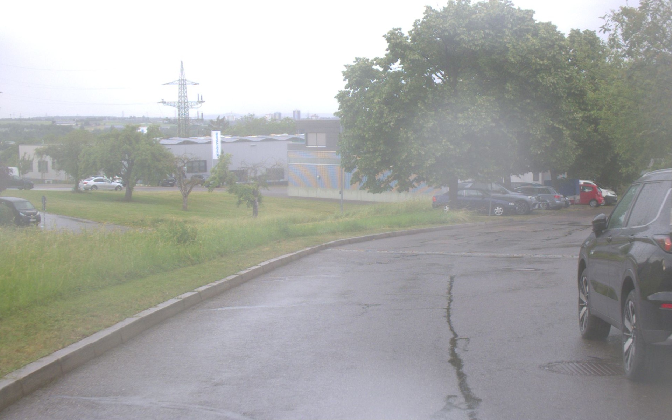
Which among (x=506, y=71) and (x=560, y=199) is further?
(x=560, y=199)

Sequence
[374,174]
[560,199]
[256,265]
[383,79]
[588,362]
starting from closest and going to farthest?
1. [588,362]
2. [256,265]
3. [374,174]
4. [383,79]
5. [560,199]

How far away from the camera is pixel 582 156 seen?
68.1 m

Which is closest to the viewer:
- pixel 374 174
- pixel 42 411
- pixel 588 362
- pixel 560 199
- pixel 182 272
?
pixel 42 411

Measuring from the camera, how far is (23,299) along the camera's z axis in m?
12.9

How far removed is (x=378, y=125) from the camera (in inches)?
1880

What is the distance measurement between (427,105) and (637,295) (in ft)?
127

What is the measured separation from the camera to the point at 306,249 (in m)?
25.8

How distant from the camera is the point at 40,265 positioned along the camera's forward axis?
16010 mm

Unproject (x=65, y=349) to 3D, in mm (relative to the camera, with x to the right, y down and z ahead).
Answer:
(-2311, 1229, 10333)

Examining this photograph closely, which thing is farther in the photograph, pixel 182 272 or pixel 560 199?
pixel 560 199

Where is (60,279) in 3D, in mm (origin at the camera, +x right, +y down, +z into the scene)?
(-3345, 895, 14691)

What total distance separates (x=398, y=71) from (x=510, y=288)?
3074cm

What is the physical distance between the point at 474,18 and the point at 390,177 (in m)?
7.46

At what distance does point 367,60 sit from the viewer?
49.7 m

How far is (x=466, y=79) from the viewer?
164 ft

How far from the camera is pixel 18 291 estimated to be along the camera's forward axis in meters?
13.2

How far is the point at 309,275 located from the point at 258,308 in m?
5.24

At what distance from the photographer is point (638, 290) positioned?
9.77 m

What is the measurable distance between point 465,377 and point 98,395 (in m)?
3.02

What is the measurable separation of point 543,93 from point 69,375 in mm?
40262

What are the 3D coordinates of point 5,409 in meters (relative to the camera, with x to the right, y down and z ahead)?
(-2.19, 1.35, 8.00)

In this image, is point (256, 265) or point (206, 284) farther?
point (256, 265)
